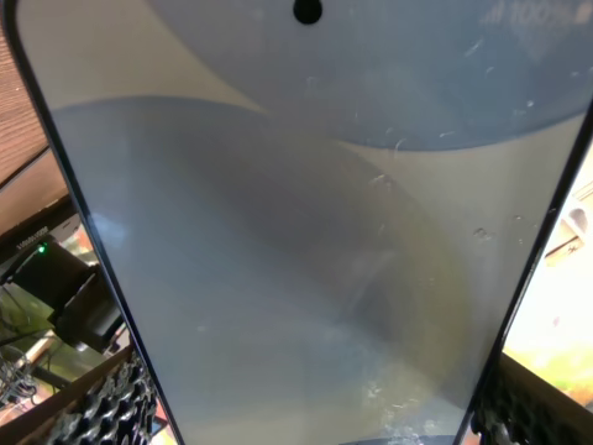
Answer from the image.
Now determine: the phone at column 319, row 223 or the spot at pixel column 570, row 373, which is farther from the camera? The spot at pixel column 570, row 373 is the farther one.
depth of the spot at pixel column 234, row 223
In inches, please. The depth is 2.6 inches.
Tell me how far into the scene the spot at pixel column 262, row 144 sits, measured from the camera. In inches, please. That's 2.3 inches.
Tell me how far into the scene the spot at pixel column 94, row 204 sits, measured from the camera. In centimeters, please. The depth is 6.6 centimeters.
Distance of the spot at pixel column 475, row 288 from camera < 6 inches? yes
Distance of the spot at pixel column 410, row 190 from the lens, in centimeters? About 6.0 centimeters from the camera.
